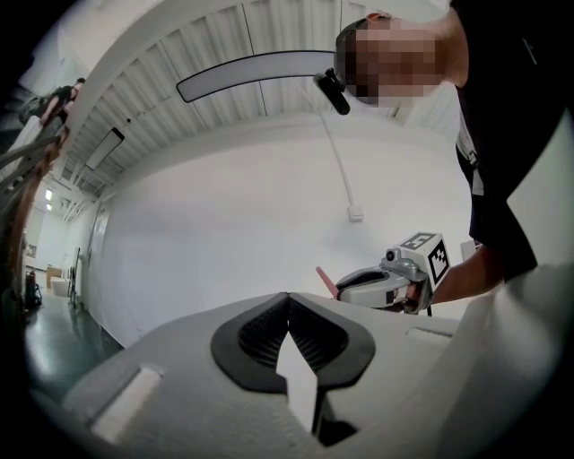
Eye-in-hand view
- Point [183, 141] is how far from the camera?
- Around 137.0 cm.
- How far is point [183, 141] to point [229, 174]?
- Around 119.1 cm.
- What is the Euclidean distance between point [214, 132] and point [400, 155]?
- Around 208.4 cm.
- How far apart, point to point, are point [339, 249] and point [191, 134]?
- Around 220.5 cm.
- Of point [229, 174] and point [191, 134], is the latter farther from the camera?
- Yep.
